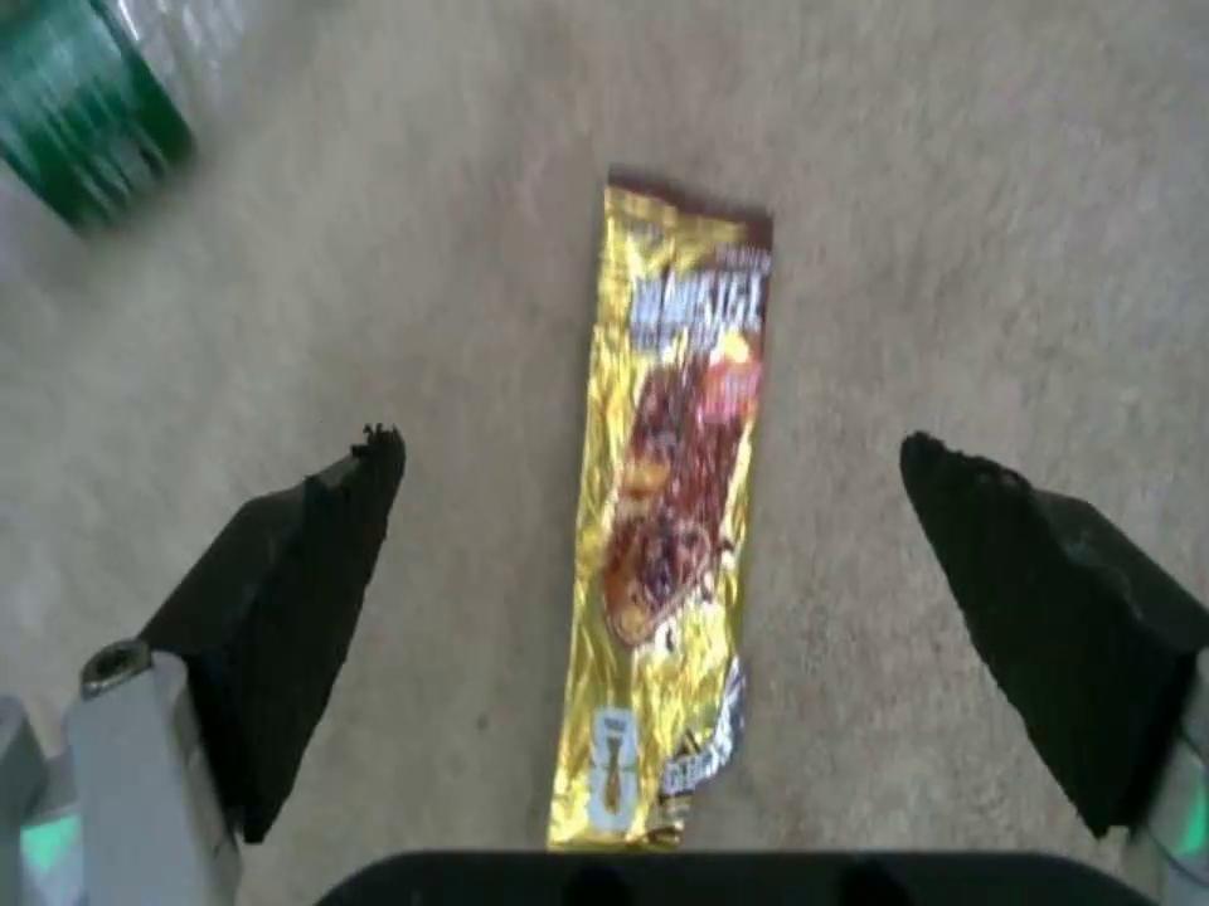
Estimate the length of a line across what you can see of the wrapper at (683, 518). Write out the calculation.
Real size: about 7.0 cm
Edge pixels: (577, 508), (745, 524)
Size in the image = sqrt((745 - 577)^2 + (524 - 508)^2) = 169 px
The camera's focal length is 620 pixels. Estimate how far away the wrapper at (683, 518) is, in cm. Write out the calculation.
Depth = focal length * real size / size in the image = 620 * 7.0 / 169 = 25.7 cm
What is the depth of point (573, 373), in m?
0.269
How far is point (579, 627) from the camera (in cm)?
23.6
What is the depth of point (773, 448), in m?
0.268
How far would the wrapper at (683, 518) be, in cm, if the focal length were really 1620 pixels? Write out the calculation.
Depth = focal length * real size / size in the image = 1620 * 7.0 / 169 = 67.1 cm
